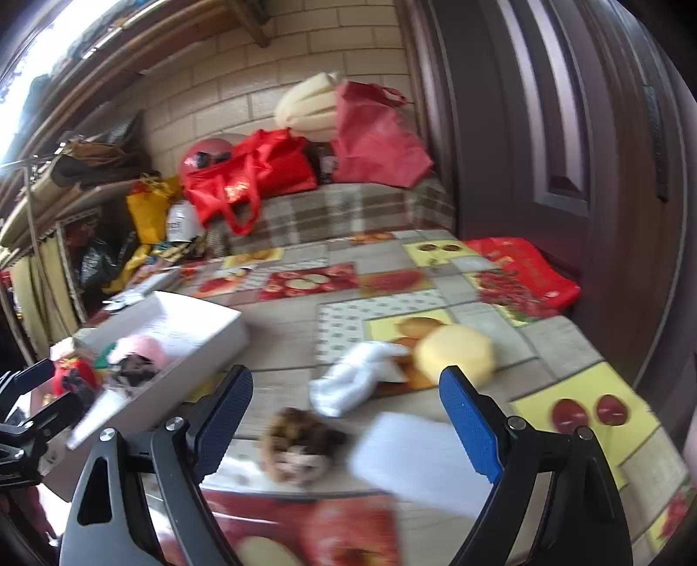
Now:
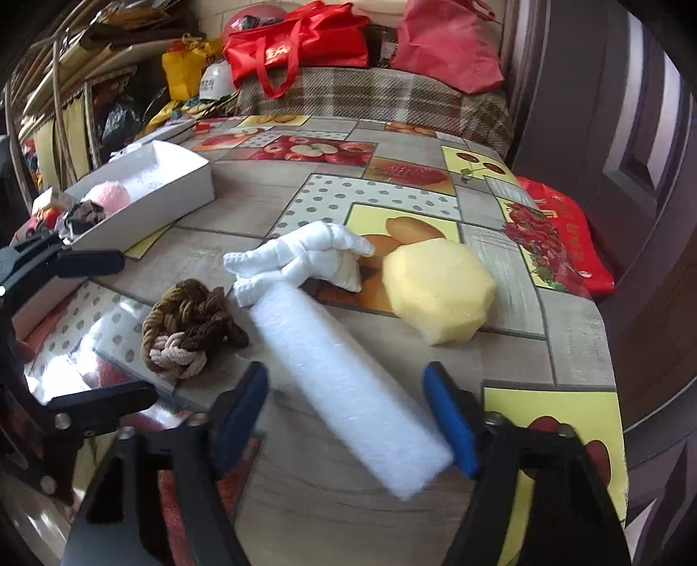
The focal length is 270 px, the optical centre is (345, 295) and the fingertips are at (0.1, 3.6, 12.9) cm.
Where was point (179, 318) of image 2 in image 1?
[290, 437]
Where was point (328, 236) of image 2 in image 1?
[380, 350]
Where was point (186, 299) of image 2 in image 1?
[289, 423]
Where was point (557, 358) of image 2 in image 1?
[550, 364]
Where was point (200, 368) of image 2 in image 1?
[325, 465]
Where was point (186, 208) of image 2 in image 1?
[229, 355]
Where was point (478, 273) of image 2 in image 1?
[477, 338]
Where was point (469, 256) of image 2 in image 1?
[467, 330]
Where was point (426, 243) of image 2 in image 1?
[436, 333]
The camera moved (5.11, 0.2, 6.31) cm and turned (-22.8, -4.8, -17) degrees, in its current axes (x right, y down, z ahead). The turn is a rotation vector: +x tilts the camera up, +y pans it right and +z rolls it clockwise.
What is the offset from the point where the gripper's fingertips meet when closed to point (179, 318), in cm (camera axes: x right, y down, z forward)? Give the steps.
In image 1: (290, 437)
Lens distortion: too large to triangulate
Depth by eye ≈ 12.6 cm
Right of the camera ≈ -9.0 cm
Down from the camera ≈ 1.3 cm
From the fingertips = (right, down, depth) - fingertips = (-9.0, 1.3, 12.6) - (0.1, 3.6, 12.9) = (-9.1, -2.3, -0.3) cm
Between the fingers? no
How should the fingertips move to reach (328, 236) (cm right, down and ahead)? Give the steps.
In image 1: (380, 350)
Lens distortion: small
Without the rotation = (380, 350) rotated by (22.8, 4.8, 17) degrees = (401, 254)
Parallax in x = 401 - 328 = 73 px
Pixels from centre = 401 - 345 = 56 px
Depth = (focal length * move right - pixels from centre * move ahead) / parallax = (270 * 5.11 - 56 * 6.31) / 73 = (1379.7 - 353.36) / 73 = 1026.34 / 73 = 14.1 cm
Right of the camera = (x - centre x) * depth / focal length = (328 - 345) * 14.1 / 270 = -0.9 cm
Down from the camera = (y - centre y) * depth / focal length = (236 - 295) * 14.1 / 270 = -3.1 cm
From the fingertips = (right, down, depth) - fingertips = (-0.9, -3.1, 14.1) - (0.1, 3.6, 12.9) = (-1.0, -6.7, 1.2) cm
Between the fingers? no
